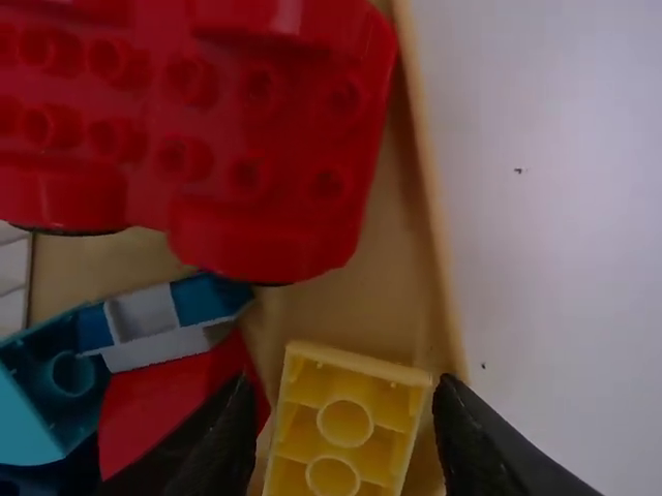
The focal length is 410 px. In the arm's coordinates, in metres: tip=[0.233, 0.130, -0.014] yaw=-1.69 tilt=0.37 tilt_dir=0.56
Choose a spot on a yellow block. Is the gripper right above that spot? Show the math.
Yellow block: at (347, 426)
Spot straight below the gripper: (343, 395)
Error right in the picture ~ 0.001 m
Error up in the picture ~ -0.007 m
Picture right, in the arm's axes = (cos(yaw), sin(yaw)) = (cos(-1.69), sin(-1.69)) = (-0.119, -0.993)
Picture up, in the arm's axes = (-sin(yaw), cos(yaw)) = (0.993, -0.119)
Move = error right * picture right + error up * picture up = 0.001 * (-0.119, -0.993) + (-0.007) * (0.993, -0.119) = (-0.007, 0.000) m
Goal = tip + move = (0.233, 0.130) + (-0.007, 0.000) = (0.226, 0.130) m
Length of the move = sqrt((-0.007)**2 + 0.000**2) = 0.007 m
Lined up (within 0.02 m)? 0.007 < 0.02, so yes
